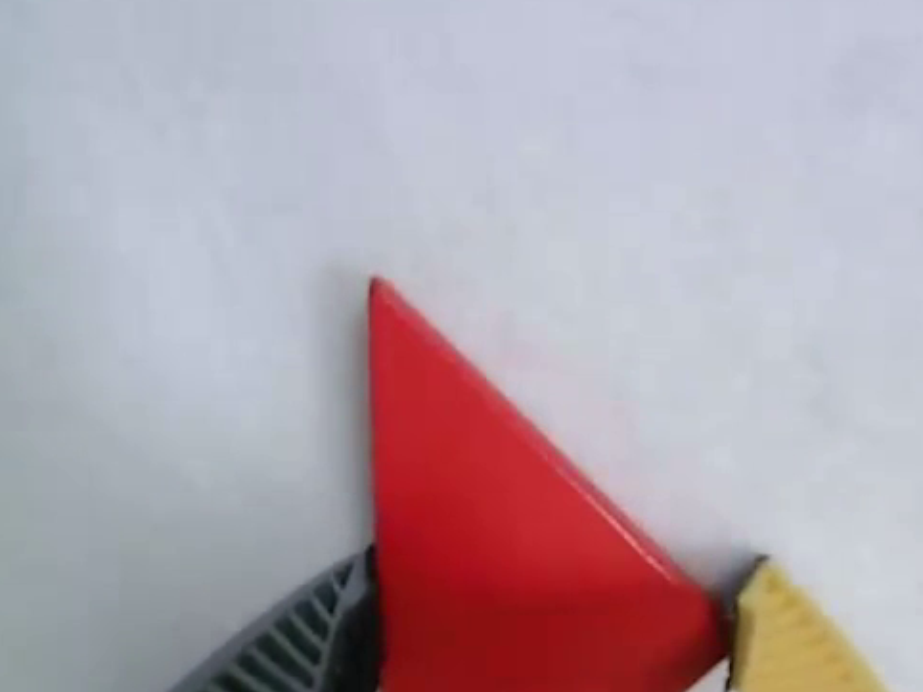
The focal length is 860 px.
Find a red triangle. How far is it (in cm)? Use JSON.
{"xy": [542, 627], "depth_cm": 11.7}
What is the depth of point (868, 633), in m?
0.115
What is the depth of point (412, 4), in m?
0.100
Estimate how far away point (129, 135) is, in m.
0.109
